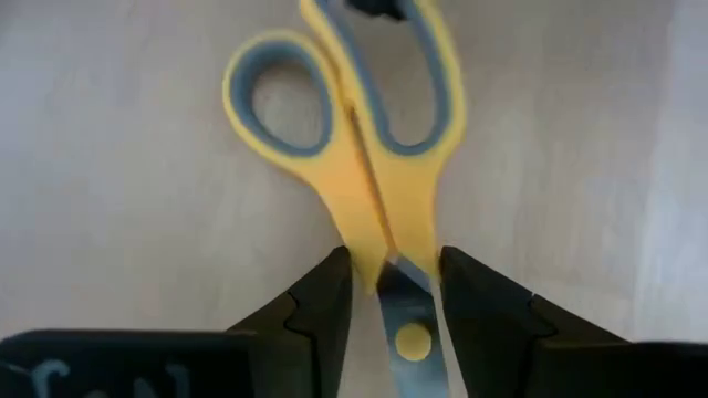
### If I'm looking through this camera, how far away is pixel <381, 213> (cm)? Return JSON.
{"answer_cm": 10.3}

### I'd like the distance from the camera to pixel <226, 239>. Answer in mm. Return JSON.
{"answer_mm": 117}

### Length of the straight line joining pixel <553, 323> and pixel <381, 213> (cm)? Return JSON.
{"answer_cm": 5.3}

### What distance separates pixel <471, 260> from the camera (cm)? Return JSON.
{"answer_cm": 9.3}

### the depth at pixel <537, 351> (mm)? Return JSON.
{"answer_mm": 56}

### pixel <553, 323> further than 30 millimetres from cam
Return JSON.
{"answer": true}

